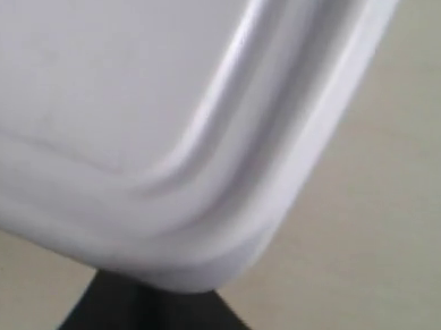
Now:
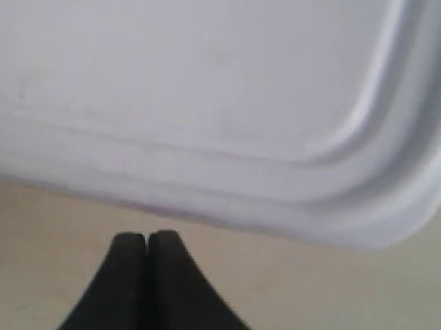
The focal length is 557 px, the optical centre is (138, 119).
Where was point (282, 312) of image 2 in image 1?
[399, 58]
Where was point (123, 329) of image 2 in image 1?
on the gripper
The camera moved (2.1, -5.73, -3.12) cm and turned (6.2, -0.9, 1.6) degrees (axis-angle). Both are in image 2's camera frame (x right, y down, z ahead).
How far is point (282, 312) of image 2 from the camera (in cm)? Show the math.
Same point in image 1: (399, 58)
Lens distortion: small
With the camera's turn undone = (399, 58) rotated by (-6.2, 0.9, -1.6) degrees = (407, 111)
Parallax in y = 111 - 312 = -201 px
Pixels from centre = 111 - 119 = -8 px
Depth = (focal length * move down - pixels from centre * move ahead) / parallax = (557 * (-5.73) - (-8) * (-3.12)) / (-201) = (-3191.61 - 24.96) / (-201) = -3216.57 / (-201) = 16.0 cm
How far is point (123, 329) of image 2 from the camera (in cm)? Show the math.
Same point in image 1: it moves with the camera, so can't triangulate
Depth ~ 8.0 cm
